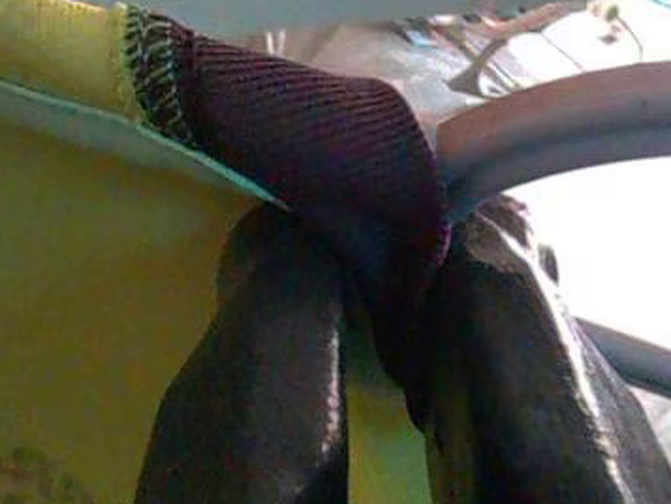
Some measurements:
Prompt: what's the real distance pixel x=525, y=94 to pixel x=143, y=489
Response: 5.1 centimeters

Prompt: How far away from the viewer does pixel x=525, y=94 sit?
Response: 7.8 centimeters

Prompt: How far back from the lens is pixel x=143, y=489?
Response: 6.2 centimeters

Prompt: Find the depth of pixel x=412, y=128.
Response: 7.5 centimeters

